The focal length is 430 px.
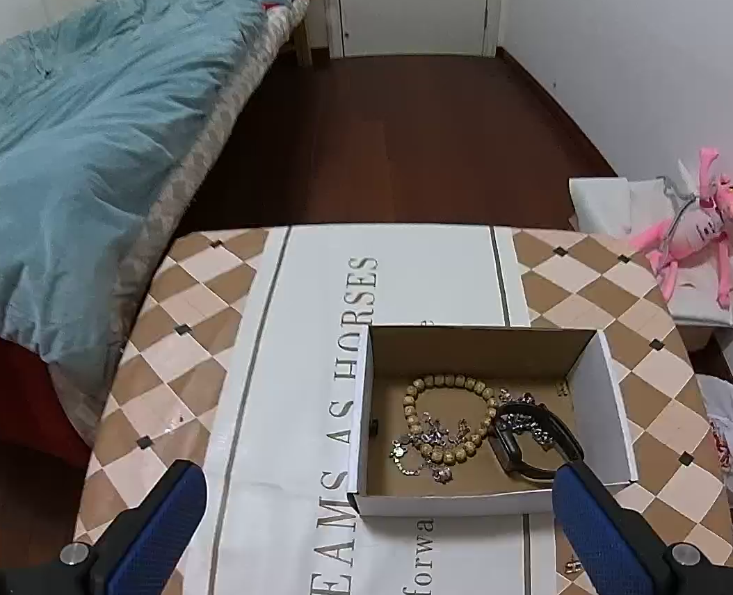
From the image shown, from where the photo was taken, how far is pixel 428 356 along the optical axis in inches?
12.70

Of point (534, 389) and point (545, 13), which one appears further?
point (545, 13)

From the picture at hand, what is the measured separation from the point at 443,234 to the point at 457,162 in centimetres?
101.8

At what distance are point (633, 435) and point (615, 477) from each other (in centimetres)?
9.0

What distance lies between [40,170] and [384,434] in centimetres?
45.6

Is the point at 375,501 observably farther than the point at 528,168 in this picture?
No

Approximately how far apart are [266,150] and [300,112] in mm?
330

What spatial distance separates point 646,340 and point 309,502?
34.7 centimetres

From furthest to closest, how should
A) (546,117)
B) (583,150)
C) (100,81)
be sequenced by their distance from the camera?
(546,117)
(583,150)
(100,81)

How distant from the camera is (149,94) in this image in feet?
1.805

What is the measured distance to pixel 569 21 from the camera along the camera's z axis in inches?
49.85

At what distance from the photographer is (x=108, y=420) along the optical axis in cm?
33.0

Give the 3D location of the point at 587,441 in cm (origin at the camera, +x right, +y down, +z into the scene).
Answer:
(17.1, 10.8, 28.4)

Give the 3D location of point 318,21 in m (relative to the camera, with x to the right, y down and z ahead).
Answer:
(-0.267, -1.521, 1.974)

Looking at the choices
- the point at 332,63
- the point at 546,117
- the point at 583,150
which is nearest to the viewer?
the point at 583,150

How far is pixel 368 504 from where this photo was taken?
0.240 m

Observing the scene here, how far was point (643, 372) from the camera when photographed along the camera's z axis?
13.24 inches

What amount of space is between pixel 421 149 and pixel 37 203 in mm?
1286

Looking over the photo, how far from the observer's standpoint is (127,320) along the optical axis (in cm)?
47.3

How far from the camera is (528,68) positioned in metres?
1.797

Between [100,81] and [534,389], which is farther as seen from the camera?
[100,81]

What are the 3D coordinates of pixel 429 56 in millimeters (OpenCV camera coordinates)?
(348, -1388, 2150)

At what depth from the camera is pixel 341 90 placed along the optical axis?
182.7 cm
